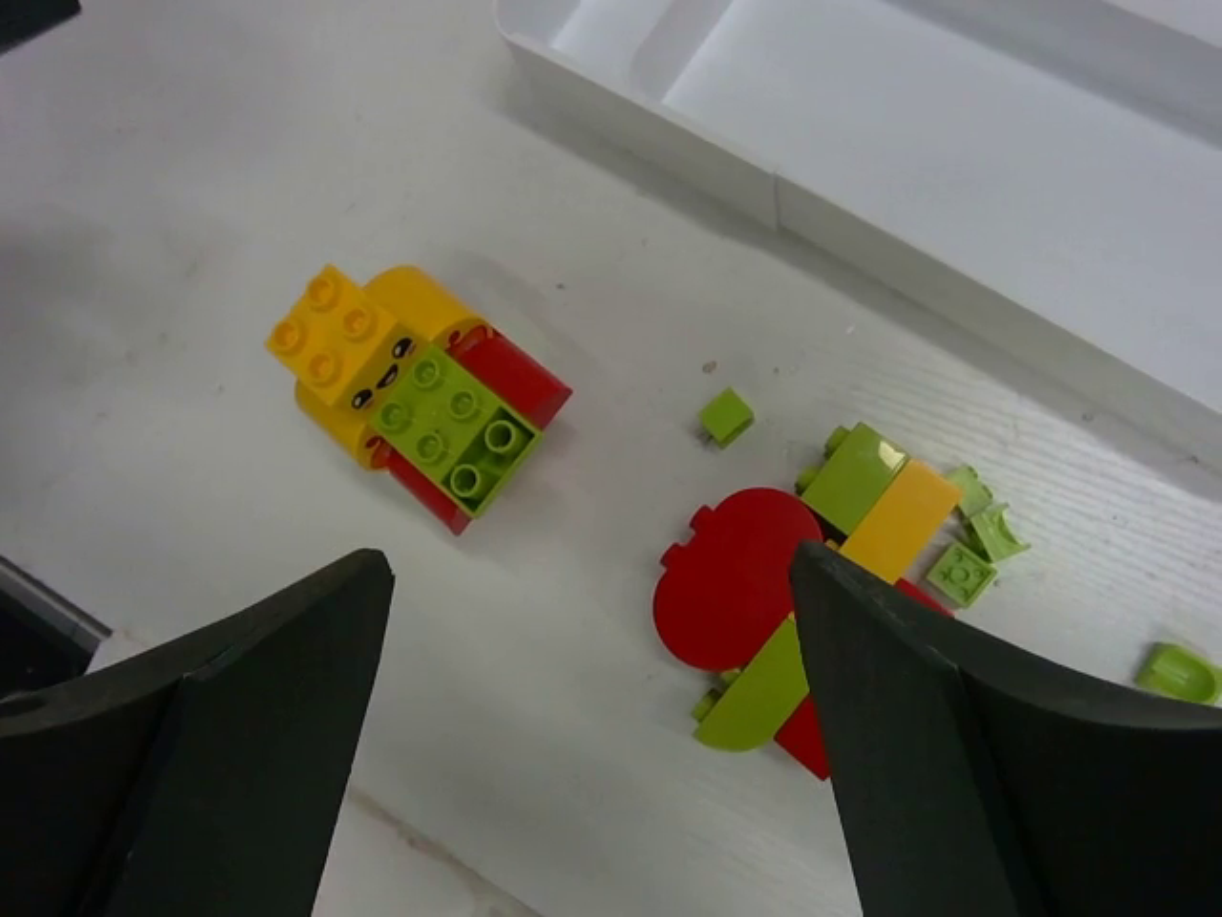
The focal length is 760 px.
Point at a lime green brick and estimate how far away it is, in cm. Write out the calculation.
Position in the image: (440, 419)
Edge pixels: (420, 469), (488, 389)
Size in the image = sqrt((488 - 420)^2 + (469 - 389)^2) = 105 px
Real size ≈ 3.1 cm
Depth = focal length * real size / size in the image = 760 * 3.1 / 105 = 22.4 cm
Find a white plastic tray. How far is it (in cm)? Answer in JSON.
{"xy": [1028, 186], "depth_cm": 26.4}
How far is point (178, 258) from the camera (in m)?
0.354
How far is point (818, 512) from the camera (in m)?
0.240
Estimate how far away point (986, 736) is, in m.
0.072
